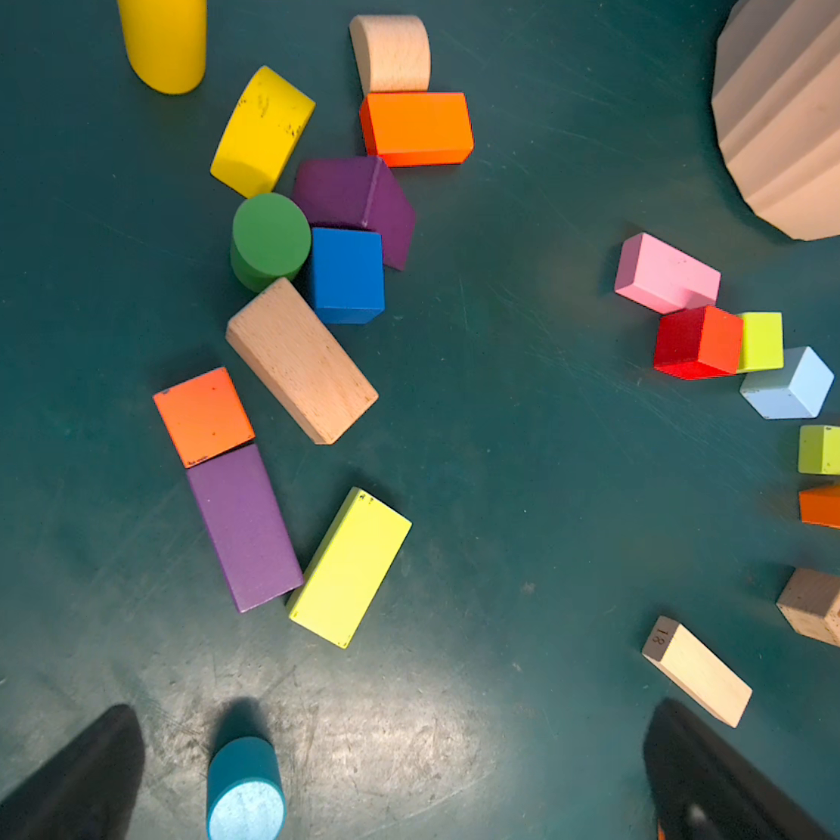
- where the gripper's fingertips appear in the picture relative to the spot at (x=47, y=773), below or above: Above
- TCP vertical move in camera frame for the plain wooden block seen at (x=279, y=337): Up
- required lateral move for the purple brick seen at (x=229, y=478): Left
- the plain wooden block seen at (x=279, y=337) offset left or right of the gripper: 4 centimetres to the left
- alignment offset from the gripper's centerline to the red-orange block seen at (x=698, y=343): 16 centimetres to the right, 0 centimetres up
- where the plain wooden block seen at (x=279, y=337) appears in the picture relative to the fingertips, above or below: Above
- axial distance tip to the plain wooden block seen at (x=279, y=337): 13 centimetres
